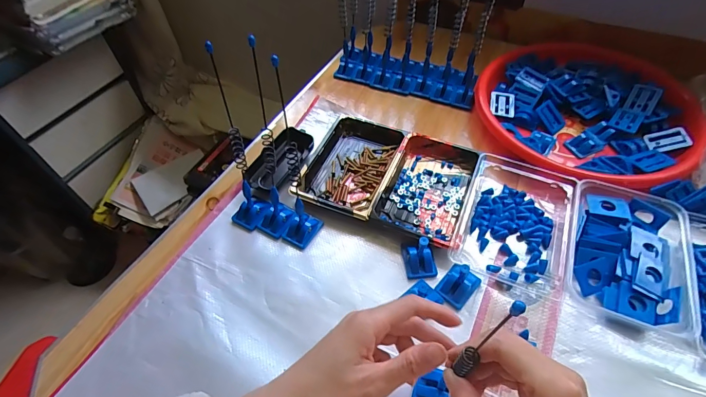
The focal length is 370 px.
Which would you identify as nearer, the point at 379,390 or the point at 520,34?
the point at 379,390

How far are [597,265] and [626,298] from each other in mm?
39

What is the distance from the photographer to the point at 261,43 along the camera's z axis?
1478mm

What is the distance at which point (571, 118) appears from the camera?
1.862 ft

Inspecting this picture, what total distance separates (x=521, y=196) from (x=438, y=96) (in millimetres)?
224

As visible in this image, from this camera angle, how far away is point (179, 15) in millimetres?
1248

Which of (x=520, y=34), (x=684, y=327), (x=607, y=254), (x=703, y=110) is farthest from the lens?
(x=520, y=34)

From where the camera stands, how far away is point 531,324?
38.0cm

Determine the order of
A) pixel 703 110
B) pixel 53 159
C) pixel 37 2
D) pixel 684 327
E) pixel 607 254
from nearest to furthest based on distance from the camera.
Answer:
pixel 684 327 → pixel 607 254 → pixel 703 110 → pixel 37 2 → pixel 53 159

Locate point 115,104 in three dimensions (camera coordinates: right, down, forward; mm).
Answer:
(-682, -270, 1069)

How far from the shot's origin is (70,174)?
3.357ft

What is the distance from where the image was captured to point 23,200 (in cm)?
102.1

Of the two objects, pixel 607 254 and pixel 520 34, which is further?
pixel 520 34

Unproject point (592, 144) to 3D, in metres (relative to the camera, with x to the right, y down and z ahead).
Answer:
(0.330, -0.075, 0.514)

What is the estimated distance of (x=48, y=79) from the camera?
878 mm

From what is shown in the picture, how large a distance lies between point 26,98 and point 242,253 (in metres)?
0.80

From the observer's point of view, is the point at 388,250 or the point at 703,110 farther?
the point at 703,110

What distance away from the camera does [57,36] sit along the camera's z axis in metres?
0.81

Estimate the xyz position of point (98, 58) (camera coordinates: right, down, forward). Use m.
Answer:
(-0.667, -0.365, 0.974)

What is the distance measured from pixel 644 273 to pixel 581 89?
31.6 centimetres

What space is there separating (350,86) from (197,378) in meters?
0.49

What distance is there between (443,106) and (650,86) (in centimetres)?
29.4

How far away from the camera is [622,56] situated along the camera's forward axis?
62.3 centimetres
